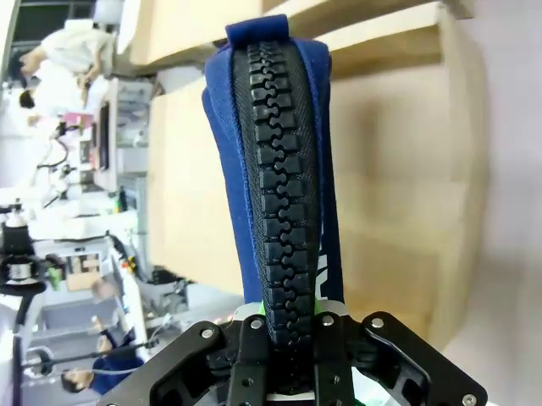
- the surface at 215,19 vs the navy pouch at 279,169 farther: the surface at 215,19
- closest between the surface at 306,175 and the surface at 163,294: the surface at 306,175
- the navy pouch at 279,169 / the surface at 100,284 distance: 267 cm
